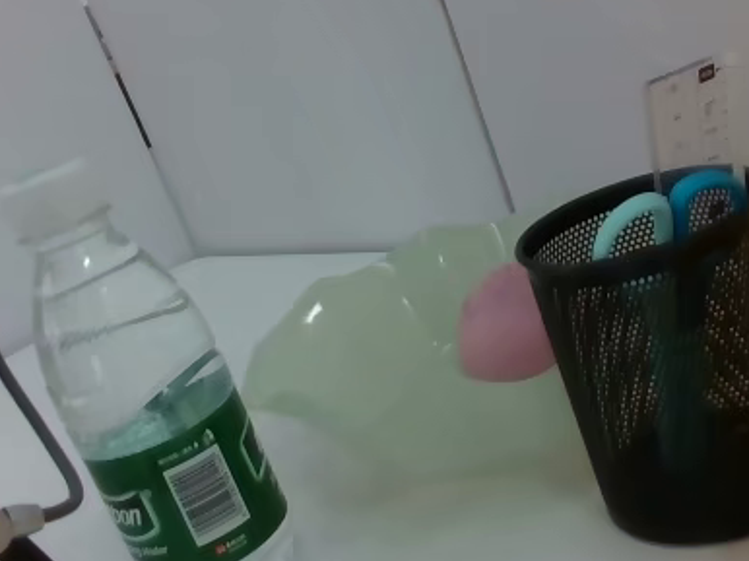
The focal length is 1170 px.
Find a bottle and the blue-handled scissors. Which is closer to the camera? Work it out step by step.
Bottle: pixel (156, 412), depth ≈ 40.4 cm
Blue-handled scissors: pixel (683, 191), depth ≈ 35.1 cm
Depths: 35.1 < 40.4
Answer: blue-handled scissors
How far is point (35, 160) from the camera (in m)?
0.943
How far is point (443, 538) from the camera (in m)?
0.443
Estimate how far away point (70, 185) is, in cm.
39.1
